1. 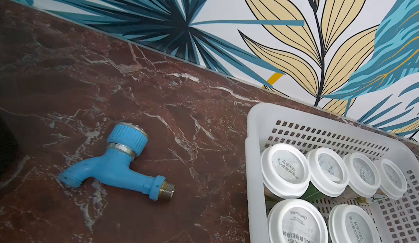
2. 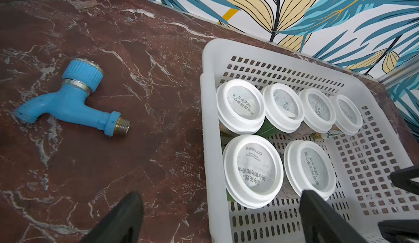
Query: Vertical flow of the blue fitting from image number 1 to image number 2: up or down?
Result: up
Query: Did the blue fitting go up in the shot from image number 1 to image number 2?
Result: yes
